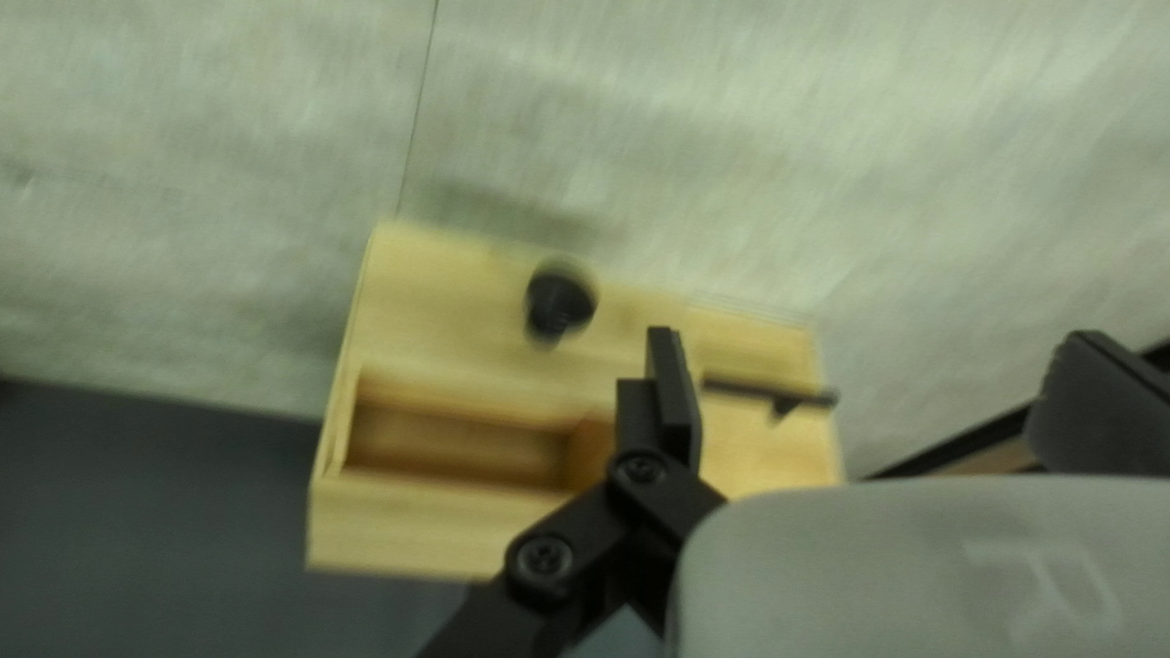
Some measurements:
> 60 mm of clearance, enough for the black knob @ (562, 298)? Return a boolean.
true
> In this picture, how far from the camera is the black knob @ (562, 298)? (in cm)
Roughly 27.2 cm.
